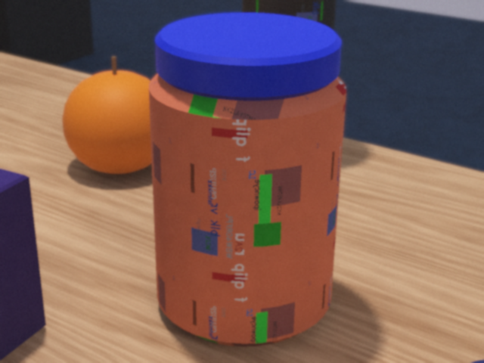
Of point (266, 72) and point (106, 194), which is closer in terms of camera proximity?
point (266, 72)

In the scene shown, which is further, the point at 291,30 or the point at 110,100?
the point at 110,100

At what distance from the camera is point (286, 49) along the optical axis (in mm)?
270

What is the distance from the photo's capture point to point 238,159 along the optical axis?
27.1cm

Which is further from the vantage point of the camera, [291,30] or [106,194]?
[106,194]

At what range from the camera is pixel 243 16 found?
0.313 meters

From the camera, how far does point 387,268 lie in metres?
0.367

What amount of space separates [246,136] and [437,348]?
121 millimetres

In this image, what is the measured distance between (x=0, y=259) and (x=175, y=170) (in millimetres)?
73

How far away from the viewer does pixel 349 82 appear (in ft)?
11.796

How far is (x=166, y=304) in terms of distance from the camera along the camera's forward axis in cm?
31.7

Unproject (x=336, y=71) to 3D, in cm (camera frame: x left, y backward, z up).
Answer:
(-3.4, -28.2, 4.0)

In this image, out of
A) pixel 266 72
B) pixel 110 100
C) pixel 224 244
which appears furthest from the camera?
pixel 110 100

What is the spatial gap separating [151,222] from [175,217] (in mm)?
114

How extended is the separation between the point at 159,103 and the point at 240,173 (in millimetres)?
39

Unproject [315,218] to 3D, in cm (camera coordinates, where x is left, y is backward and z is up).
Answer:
(-2.8, -29.2, -1.4)

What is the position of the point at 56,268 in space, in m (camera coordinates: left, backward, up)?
(0.086, -0.363, -0.040)

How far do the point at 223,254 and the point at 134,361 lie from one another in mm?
57

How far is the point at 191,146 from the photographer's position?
274 mm

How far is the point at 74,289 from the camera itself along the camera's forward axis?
34.8 cm

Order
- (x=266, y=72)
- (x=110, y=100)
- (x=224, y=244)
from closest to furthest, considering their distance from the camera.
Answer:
1. (x=266, y=72)
2. (x=224, y=244)
3. (x=110, y=100)

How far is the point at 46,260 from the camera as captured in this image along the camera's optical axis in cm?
36.9

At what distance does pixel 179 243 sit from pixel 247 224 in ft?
0.100
